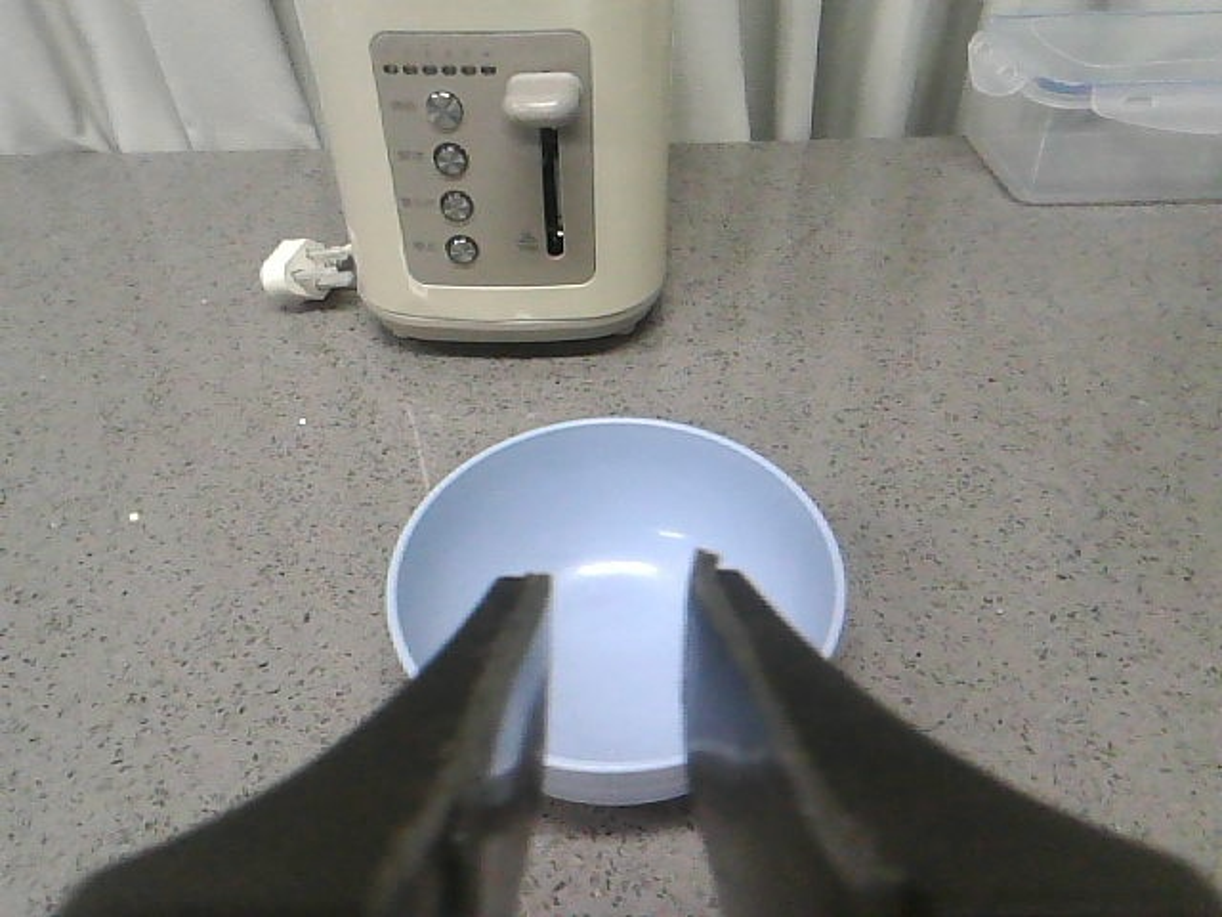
<question>Is the x-value of the toaster larger than that of the white plug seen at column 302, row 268 in the image?</question>
<answer>yes</answer>
<question>If a line-scan sensor read this frame column by column starting from the right edge, which would it capture first, the white plug or the toaster?</question>
<answer>the toaster</answer>
<question>If rows were numbered upward starting from the bottom edge, which of the white plug or the toaster would be in a lower-numbered row?</question>
<answer>the white plug</answer>
